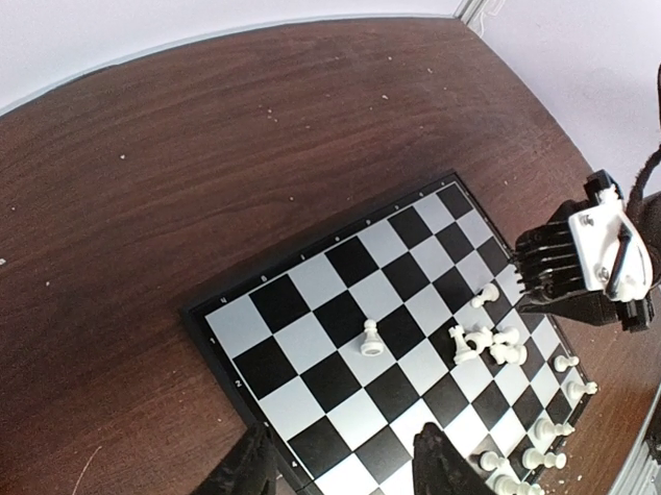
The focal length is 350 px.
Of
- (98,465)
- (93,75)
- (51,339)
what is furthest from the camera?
(93,75)

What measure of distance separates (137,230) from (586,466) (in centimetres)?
48.9

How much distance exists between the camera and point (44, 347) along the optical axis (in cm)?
18.8

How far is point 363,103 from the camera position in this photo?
35.9 centimetres

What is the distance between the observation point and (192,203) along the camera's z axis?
0.862 ft

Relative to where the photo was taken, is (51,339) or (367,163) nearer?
(51,339)

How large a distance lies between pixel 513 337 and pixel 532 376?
49 millimetres

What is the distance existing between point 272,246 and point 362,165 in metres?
0.120

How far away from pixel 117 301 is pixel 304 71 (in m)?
0.299

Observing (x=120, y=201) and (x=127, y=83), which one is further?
(x=127, y=83)

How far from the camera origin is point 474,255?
0.966ft

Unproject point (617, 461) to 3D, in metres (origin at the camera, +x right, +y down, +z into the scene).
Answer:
(0.344, 0.255, 0.267)

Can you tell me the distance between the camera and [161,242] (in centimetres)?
24.4

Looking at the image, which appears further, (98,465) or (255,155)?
(255,155)

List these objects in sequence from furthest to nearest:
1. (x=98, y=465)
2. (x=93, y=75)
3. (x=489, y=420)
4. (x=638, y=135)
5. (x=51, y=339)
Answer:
(x=638, y=135) → (x=93, y=75) → (x=489, y=420) → (x=51, y=339) → (x=98, y=465)

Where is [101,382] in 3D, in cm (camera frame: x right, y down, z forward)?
(-15.7, 9.1, 19.3)

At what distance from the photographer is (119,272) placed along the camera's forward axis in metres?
0.226

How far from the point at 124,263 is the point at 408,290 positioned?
21.6 cm

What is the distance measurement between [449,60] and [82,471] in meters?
0.625

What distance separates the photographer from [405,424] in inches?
8.68

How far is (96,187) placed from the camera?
0.805 ft

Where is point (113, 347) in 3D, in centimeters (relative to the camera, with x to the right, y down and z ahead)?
(-15.1, 6.8, 20.5)

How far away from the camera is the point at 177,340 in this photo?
0.221 m
